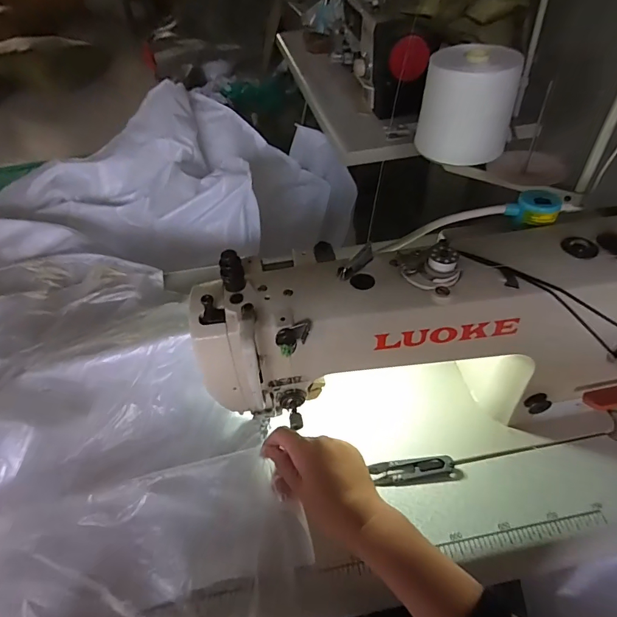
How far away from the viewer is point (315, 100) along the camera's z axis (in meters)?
1.396

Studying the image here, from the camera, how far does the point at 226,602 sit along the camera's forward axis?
1.258 ft

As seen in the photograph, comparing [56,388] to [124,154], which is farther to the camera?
[124,154]

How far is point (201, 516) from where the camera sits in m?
0.408

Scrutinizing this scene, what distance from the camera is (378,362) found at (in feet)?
1.223

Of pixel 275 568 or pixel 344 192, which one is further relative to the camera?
pixel 344 192

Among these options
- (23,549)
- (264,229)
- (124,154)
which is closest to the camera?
(23,549)

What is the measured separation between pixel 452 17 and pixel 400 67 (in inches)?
6.53

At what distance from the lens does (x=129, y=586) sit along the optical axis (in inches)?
14.89

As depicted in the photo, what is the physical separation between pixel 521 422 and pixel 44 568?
0.507 metres

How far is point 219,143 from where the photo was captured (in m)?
1.323

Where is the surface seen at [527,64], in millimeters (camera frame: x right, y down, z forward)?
(554, -617, 1045)

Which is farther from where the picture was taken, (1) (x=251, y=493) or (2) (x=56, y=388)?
(2) (x=56, y=388)

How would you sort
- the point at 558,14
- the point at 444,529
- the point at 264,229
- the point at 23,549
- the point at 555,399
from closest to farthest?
1. the point at 23,549
2. the point at 444,529
3. the point at 555,399
4. the point at 558,14
5. the point at 264,229

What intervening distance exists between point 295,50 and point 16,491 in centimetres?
182.0

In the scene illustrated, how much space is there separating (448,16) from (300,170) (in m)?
0.565

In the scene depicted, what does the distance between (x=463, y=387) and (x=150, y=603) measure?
42.5cm

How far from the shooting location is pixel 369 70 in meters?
1.158

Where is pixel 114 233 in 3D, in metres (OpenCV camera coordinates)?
(-0.470, -0.180, 1.001)

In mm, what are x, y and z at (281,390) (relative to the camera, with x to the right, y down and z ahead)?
(-25, 76, 380)

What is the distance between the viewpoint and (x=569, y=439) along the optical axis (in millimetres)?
483

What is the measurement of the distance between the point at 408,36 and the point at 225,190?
0.574 meters

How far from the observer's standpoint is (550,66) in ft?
3.277
